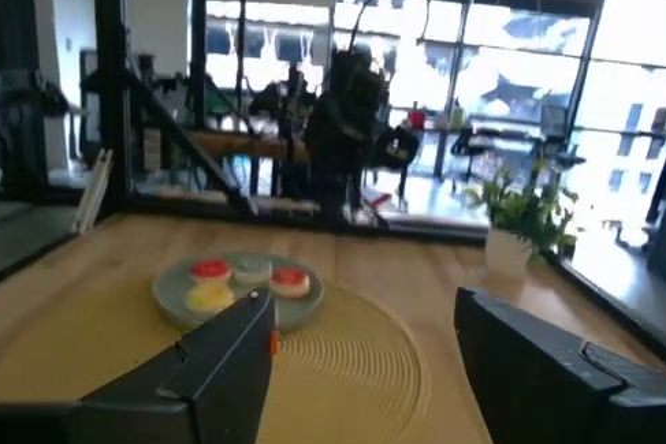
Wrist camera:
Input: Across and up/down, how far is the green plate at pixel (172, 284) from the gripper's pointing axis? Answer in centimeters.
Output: The gripper should go 19.0 centimeters to the left and 17.0 centimeters down.
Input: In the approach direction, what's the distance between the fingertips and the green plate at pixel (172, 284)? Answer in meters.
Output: Approx. 0.349 meters.
